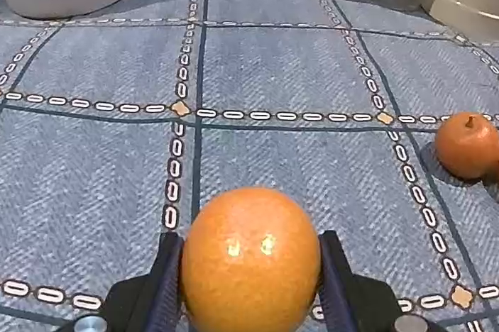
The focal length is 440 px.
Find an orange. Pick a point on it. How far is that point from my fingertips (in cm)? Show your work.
Where the fingertips would meet: at (248, 244), depth ~ 13.1 cm
Orange: at (248, 260), depth ~ 9.9 cm
Forward = object depth - fingertip depth = 9.9 - 13.1 = -3.2 cm
Right of the fingertips ~ 0.0 cm
Down from the fingertips ~ -0.5 cm
Total distance = sqrt(forward**2 + right**2 + down**2) = sqrt((-3.2)**2 + 0.0**2 + (-0.5)**2) = 3.2 cm
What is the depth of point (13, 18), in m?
0.360
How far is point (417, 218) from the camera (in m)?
0.205
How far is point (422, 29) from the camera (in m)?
0.392
